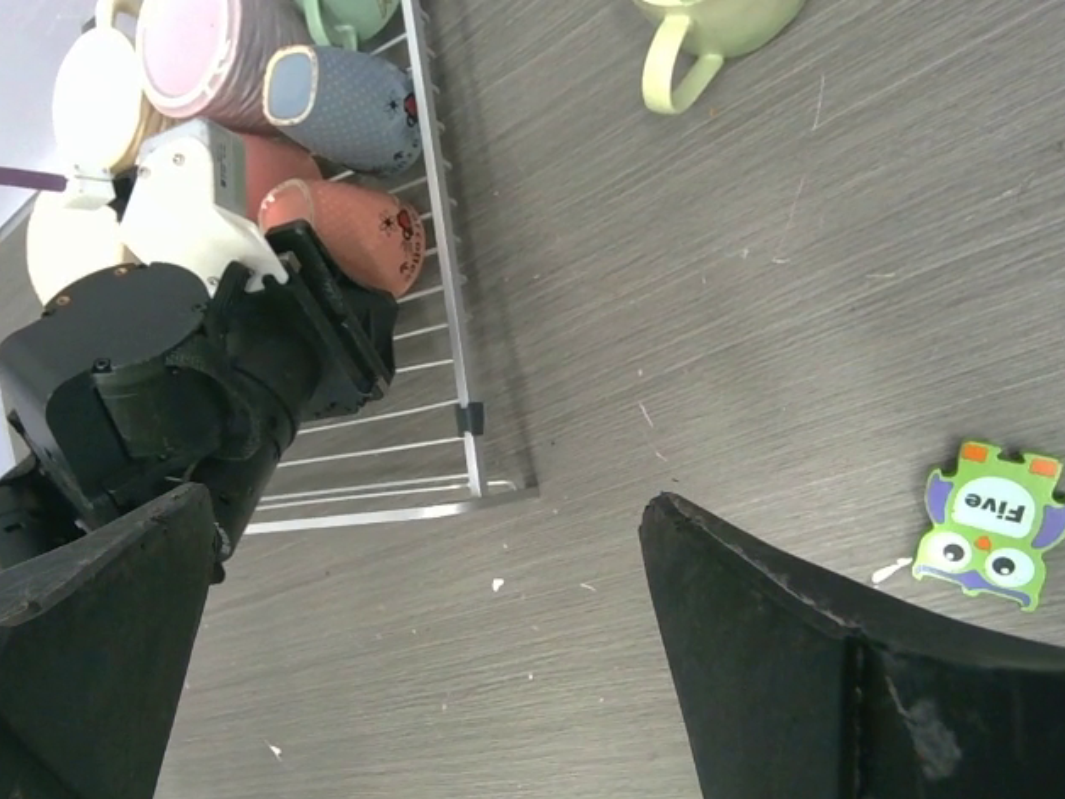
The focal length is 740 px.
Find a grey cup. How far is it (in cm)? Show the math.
Position in the image: (341, 106)
Edge pixels: (264, 93), (417, 123)
Span in the image = sqrt((417 - 264)^2 + (123 - 93)^2) = 156 px
Actual span: about 9.0 cm
Distance = focal length * actual span / span in the image = 740 * 9.0 / 156 = 42.7 cm
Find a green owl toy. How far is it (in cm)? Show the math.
Position in the image: (1001, 518)
Edge pixels: (974, 594), (1013, 460)
Span in the image = sqrt((1013 - 974)^2 + (594 - 460)^2) = 140 px
Actual span: about 6.3 cm
Distance = focal length * actual span / span in the image = 740 * 6.3 / 140 = 33.3 cm
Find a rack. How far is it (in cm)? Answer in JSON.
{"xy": [402, 450], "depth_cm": 53.4}
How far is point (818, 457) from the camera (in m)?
0.383
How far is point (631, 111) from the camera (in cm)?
42.9
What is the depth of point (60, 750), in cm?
8.8
